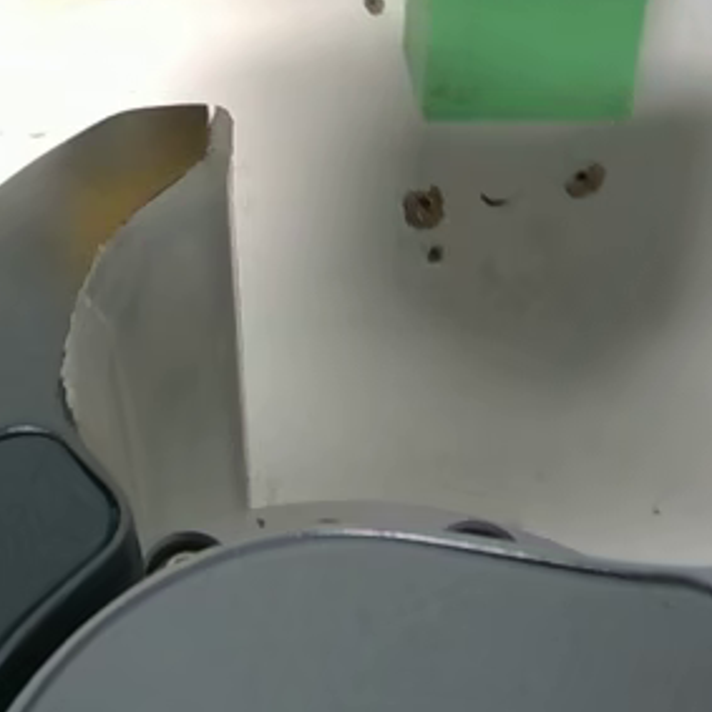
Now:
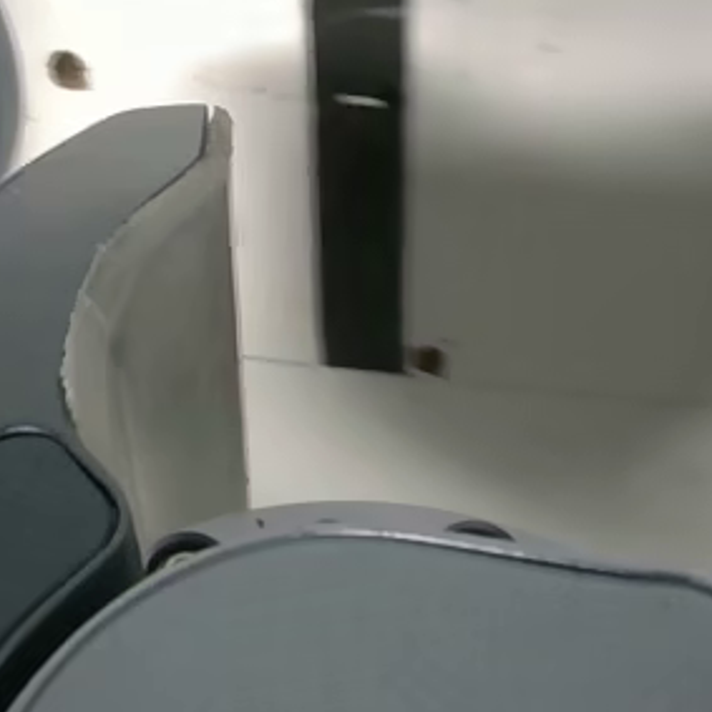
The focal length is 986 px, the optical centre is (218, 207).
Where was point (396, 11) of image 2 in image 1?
out of view
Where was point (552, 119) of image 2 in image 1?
out of view
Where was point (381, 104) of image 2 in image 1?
out of view
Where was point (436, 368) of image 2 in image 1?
out of view
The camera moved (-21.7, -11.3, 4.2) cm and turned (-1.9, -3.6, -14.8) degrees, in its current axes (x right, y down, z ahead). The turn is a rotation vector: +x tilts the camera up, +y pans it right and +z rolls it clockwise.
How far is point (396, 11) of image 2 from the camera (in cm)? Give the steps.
Match in image 1: out of view, so can't triangulate
Depth by eye ≈ 18.7 cm
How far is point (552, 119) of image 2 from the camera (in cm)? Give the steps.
Match in image 1: out of view, so can't triangulate
Depth by eye ≈ 18.9 cm
